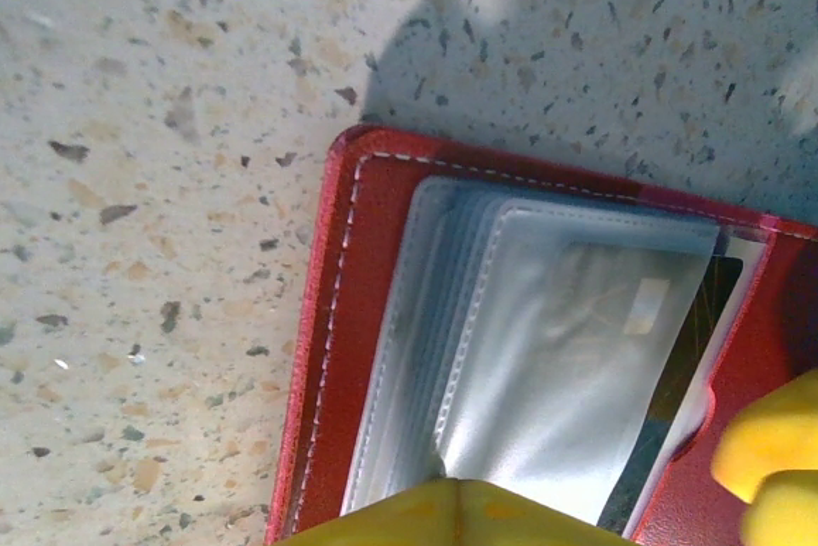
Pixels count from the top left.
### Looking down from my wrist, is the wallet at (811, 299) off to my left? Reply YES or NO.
NO

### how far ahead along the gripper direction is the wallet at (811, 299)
6.0 cm

